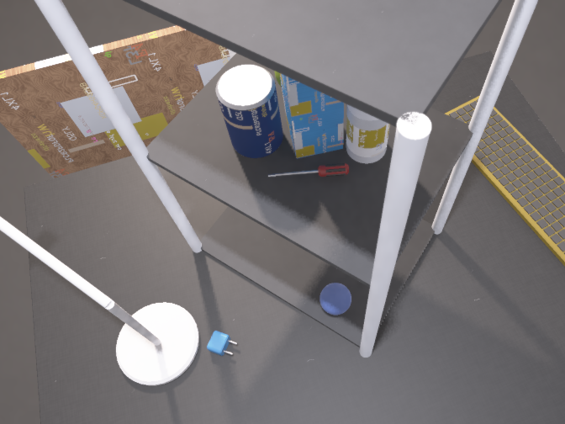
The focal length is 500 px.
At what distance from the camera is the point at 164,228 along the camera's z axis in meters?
1.033

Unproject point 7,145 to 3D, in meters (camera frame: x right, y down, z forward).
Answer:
(-1.136, -0.274, 2.156)

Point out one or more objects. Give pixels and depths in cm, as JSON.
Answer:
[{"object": "can", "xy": [250, 110], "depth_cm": 60.5}, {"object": "plug", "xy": [219, 343], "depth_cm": 88.1}, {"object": "screwdriver", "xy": [322, 171], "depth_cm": 66.0}, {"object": "ball", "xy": [335, 299], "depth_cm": 85.7}]

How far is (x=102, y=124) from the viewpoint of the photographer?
122.4 cm

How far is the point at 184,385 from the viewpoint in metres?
0.879

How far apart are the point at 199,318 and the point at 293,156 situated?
401mm

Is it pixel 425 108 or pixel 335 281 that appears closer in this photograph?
pixel 425 108

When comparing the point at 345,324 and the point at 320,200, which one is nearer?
the point at 320,200

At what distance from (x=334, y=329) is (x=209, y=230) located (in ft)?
1.042

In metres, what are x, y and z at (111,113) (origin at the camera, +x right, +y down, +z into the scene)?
(-0.210, -0.120, 0.629)

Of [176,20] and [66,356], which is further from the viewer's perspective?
[66,356]

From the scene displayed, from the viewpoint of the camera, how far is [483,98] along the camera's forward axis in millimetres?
625

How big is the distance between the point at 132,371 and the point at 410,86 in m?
0.745

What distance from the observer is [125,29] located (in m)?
2.437

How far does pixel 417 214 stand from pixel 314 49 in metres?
0.338

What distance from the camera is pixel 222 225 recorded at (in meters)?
1.012

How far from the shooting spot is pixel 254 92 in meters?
0.611

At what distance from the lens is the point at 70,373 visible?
35.85 inches
